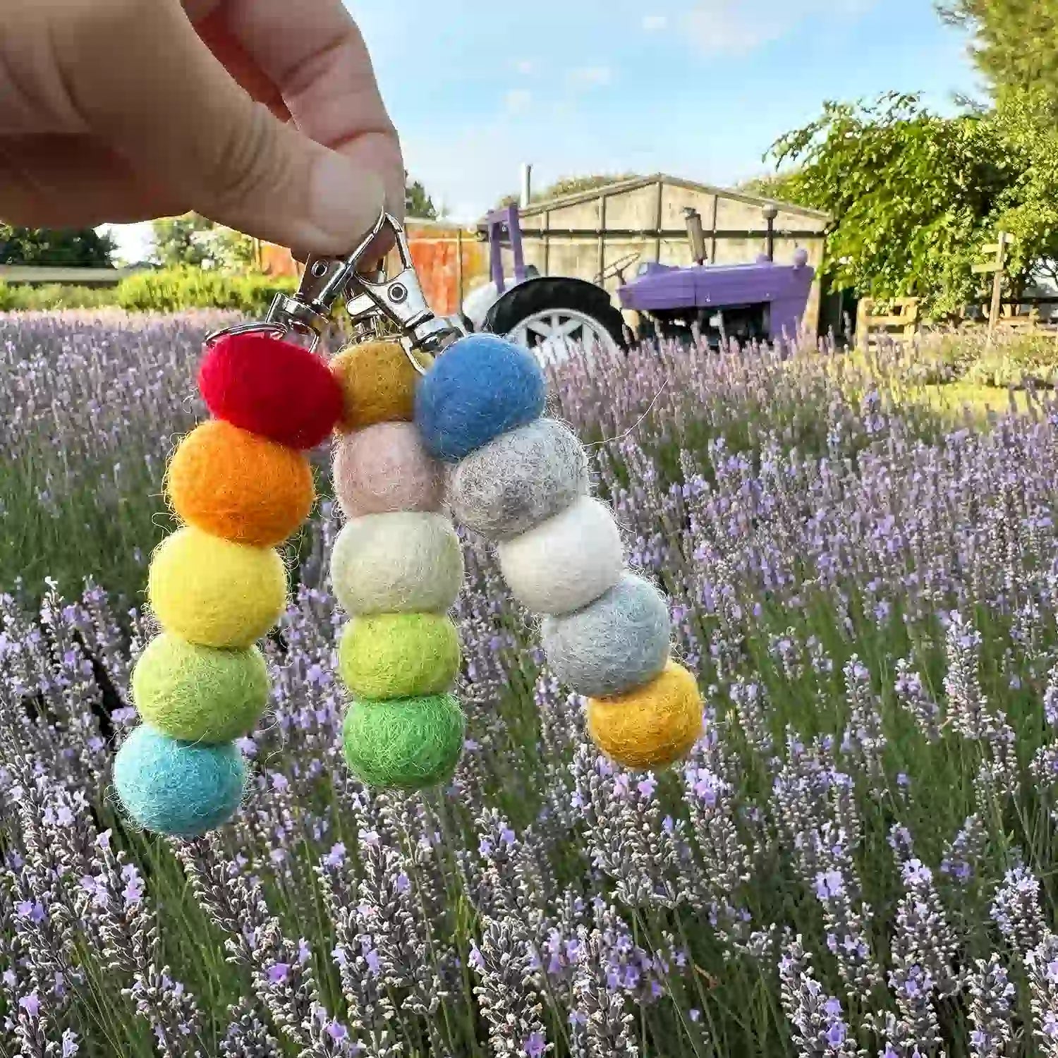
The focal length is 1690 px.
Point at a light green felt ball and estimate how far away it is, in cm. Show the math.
Pixel: (200, 690)
Edges: (132, 679), (266, 700)
Size in the image = sqrt((266 - 132)^2 + (700 - 679)^2) = 136 px
Real size ≈ 2.3 cm
Distance from the camera = focal length * real size / size in the image = 1690 * 2.3 / 136 = 28.6 cm
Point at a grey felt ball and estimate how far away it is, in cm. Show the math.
Pixel: (518, 479)
Edges: (453, 513), (582, 448)
Size in the image = sqrt((582 - 453)^2 + (513 - 448)^2) = 144 px
Real size ≈ 2.4 cm
Distance from the camera = focal length * real size / size in the image = 1690 * 2.4 / 144 = 28.2 cm
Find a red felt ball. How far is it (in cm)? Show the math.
Pixel: (271, 388)
Edges: (202, 359), (338, 418)
Size in the image = sqrt((338 - 202)^2 + (418 - 359)^2) = 148 px
Real size ≈ 2.4 cm
Distance from the camera = focal length * real size / size in the image = 1690 * 2.4 / 148 = 27.4 cm
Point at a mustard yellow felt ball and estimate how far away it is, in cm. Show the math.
Pixel: (216, 588)
Edges: (148, 575), (286, 603)
Size in the image = sqrt((286 - 148)^2 + (603 - 575)^2) = 141 px
Real size ≈ 2.3 cm
Distance from the camera = focal length * real size / size in the image = 1690 * 2.3 / 141 = 27.6 cm
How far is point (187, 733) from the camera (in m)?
0.281
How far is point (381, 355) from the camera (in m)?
0.289
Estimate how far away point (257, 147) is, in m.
0.283
